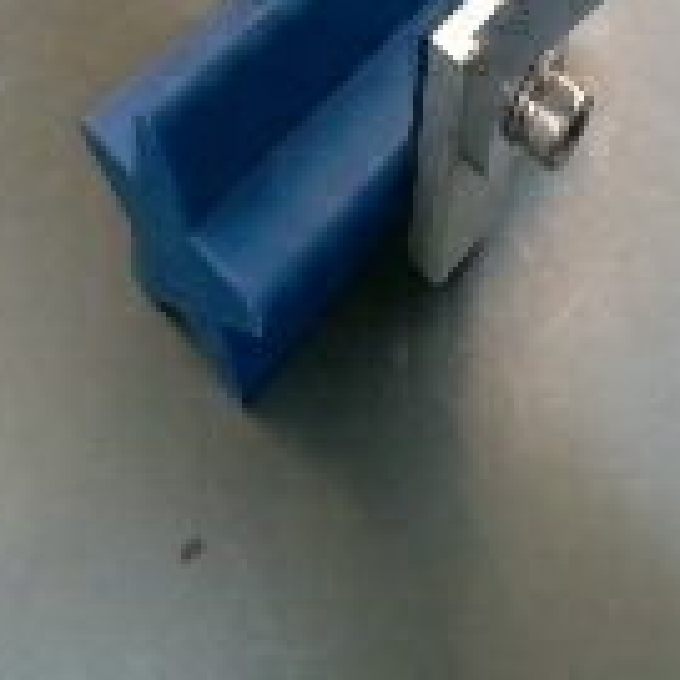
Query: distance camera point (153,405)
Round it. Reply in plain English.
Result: Depth: 5 inches.
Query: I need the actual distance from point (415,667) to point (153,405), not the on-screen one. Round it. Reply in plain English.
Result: They're about 2 inches apart.
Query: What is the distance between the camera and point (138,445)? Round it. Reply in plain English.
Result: Depth: 5 inches.
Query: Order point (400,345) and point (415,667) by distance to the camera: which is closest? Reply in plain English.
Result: Point (415,667) is in front.
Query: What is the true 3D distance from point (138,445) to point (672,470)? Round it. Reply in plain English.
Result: Approximately 3 inches.
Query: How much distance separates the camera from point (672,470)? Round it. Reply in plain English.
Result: Estimated at 5 inches.
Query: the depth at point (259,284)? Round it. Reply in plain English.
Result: About 5 inches.
